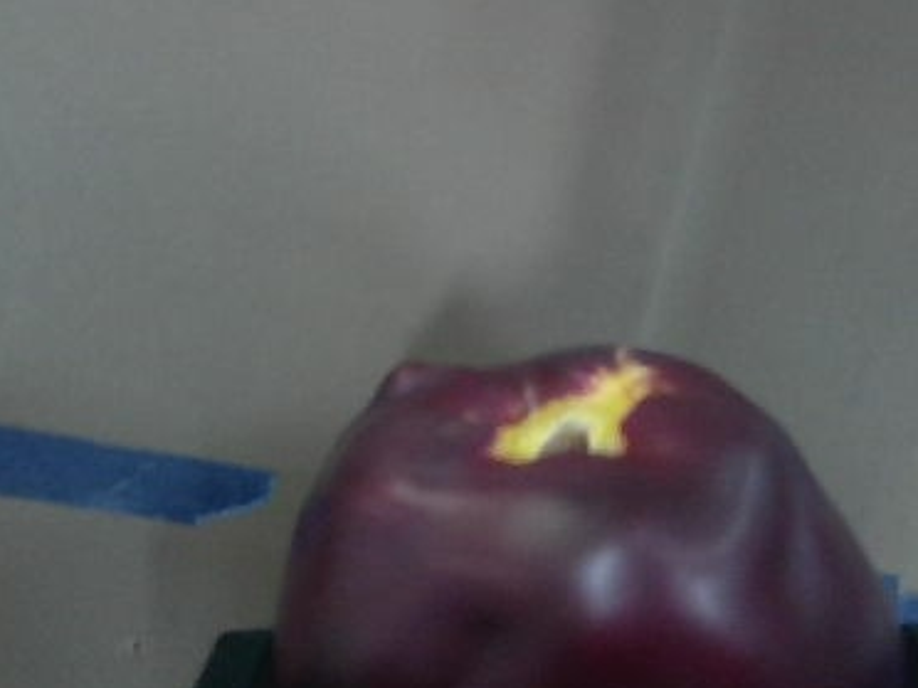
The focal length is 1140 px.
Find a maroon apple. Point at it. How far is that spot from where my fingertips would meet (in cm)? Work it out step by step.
Where the fingertips would meet: at (583, 663), depth ≈ 16.0 cm
Maroon apple: at (583, 612), depth ≈ 14.3 cm
Forward = object depth - fingertip depth = 14.3 - 16.0 = -1.7 cm
Right of the fingertips ≈ -0.1 cm
Down from the fingertips ≈ -1.3 cm
Total distance = sqrt(forward^2 + right^2 + down^2) = sqrt((-1.7)^2 + (-0.1)^2 + (-1.3)^2) = 2.1 cm
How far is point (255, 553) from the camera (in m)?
0.172
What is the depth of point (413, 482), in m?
0.154
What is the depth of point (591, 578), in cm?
14.4
